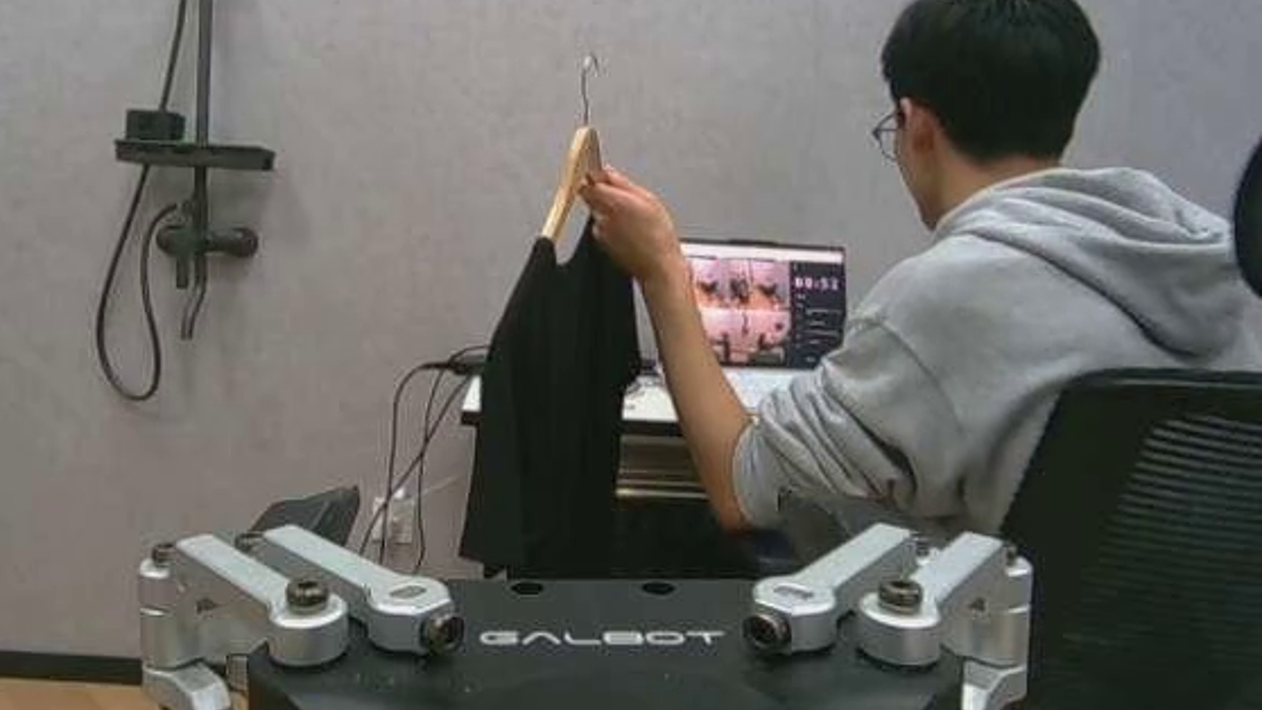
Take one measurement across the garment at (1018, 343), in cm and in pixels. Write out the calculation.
Physical size: about 48.3 cm
Opposite edges: (744, 513), (1217, 220)
Apparent size = sqrt((1217 - 744)^2 + (513 - 220)^2) = 556 px
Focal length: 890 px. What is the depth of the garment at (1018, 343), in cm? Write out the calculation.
Distance = focal length * physical size / apparent size = 890 * 48.3 / 556 = 77.3 cm
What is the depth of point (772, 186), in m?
1.762
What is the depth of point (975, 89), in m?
0.845
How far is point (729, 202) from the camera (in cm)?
176.5
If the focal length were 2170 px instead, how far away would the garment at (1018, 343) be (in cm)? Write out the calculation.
Distance = focal length * physical size / apparent size = 2170 * 48.3 / 556 = 188.5 cm
